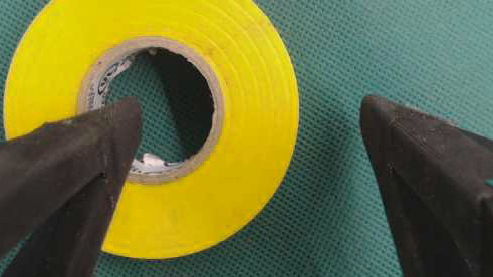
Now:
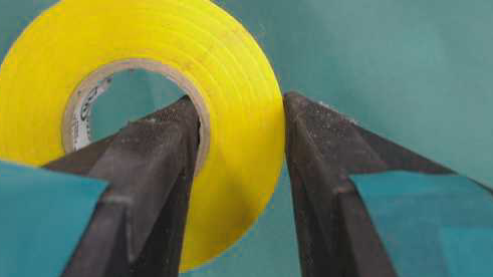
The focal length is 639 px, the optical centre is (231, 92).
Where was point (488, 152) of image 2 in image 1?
out of view
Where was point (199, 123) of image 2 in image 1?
moved
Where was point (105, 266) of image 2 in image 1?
on the gripper
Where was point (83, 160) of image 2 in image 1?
on the gripper
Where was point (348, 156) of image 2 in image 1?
on the gripper
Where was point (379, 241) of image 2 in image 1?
on the gripper
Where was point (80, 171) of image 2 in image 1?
on the gripper
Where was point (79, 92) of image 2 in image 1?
moved
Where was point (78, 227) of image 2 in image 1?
on the gripper
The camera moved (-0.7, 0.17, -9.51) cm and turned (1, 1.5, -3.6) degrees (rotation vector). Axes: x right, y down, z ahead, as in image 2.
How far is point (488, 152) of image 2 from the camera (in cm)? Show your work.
In image 1: out of view, so can't triangulate
Estimated depth ≈ 26.7 cm
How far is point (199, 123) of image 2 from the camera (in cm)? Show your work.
In image 1: it moved, so can't triangulate
Estimated depth ≈ 14.5 cm
